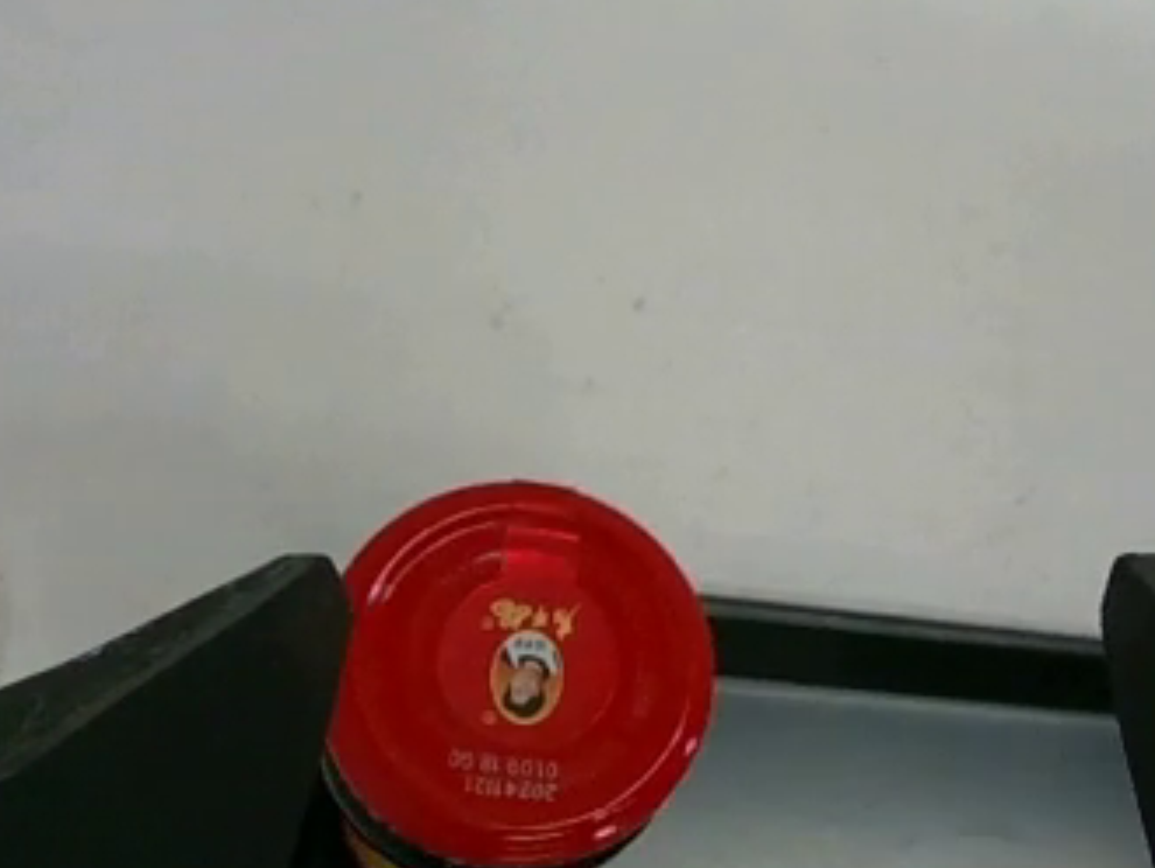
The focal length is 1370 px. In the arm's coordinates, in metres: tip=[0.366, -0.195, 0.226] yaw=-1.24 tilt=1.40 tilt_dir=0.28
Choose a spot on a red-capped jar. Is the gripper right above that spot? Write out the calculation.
Red-capped jar: pixel (526, 694)
Going straight down, the gripper lands at: (586, 784)
Gap right in the image ≈ -0.011 m
Gap up in the image ≈ 0.014 m
Image right, in the arm's axes = (cos(yaw), sin(yaw)) = (cos(-1.24), sin(-1.24)) = (0.325, -0.946)
Image up, in the arm's axes = (-sin(yaw), cos(yaw)) = (0.946, 0.325)
Move = gap right * image right + gap up * image up = -0.011 * (0.325, -0.946) + 0.014 * (0.946, 0.325) = (0.010, 0.015) m
Target = tip + move = (0.366, -0.195) + (0.010, 0.015) = (0.376, -0.180) m
Distance to move = sqrt(0.010^2 + 0.015^2) = 0.018 m
Lined up (within 0.02 m)? 0.018 < 0.02, so yes
